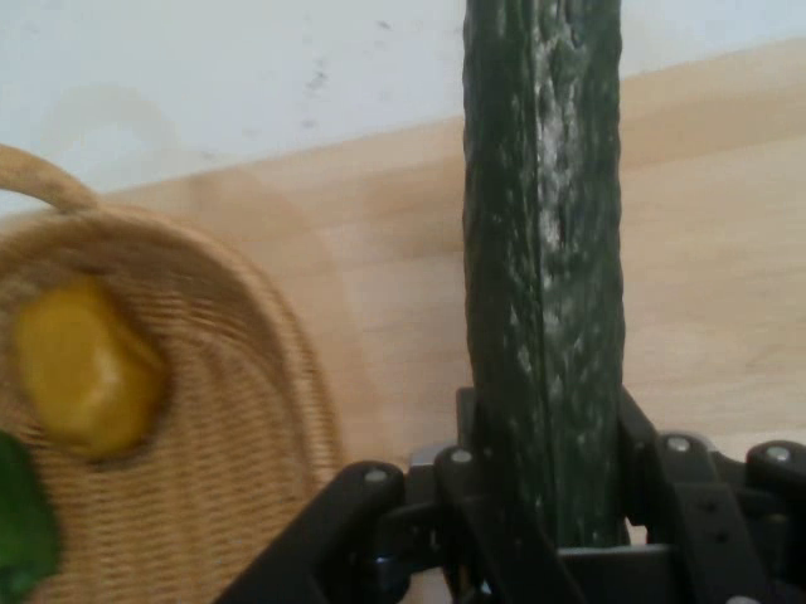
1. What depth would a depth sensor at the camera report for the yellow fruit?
35.0 centimetres
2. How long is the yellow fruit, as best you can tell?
8.3 centimetres
